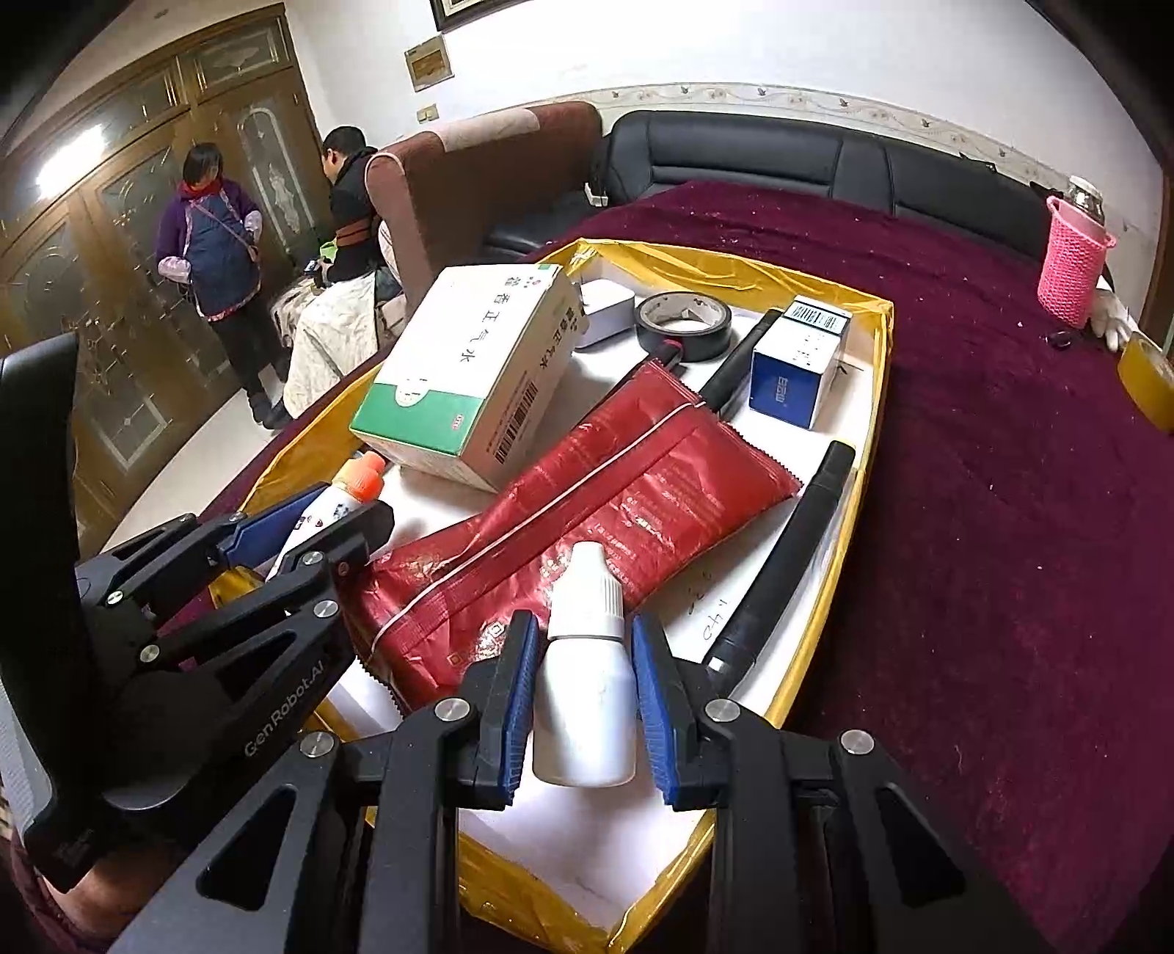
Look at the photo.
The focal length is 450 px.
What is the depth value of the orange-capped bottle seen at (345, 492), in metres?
It's roughly 0.159 m from the lens.
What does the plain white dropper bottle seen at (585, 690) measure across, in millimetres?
Roughly 22 mm.
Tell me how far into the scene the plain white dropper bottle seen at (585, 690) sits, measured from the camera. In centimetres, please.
The depth is 9.9 cm.
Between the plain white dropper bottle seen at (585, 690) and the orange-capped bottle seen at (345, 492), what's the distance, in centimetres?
About 12.1 cm, straight-line.
